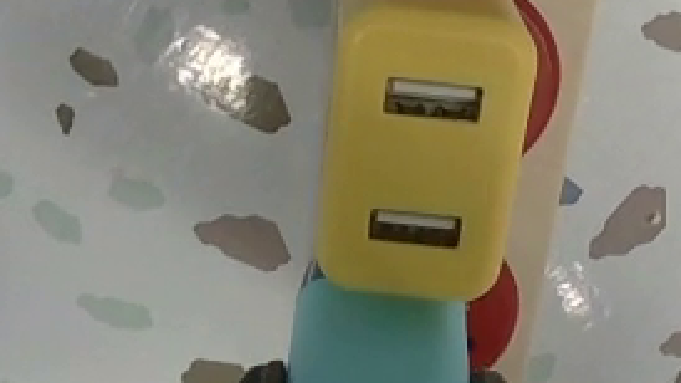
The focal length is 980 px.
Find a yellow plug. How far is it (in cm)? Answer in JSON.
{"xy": [436, 63], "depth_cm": 12.3}
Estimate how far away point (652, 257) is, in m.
0.219
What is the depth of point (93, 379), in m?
0.226
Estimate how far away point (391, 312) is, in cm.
14.0
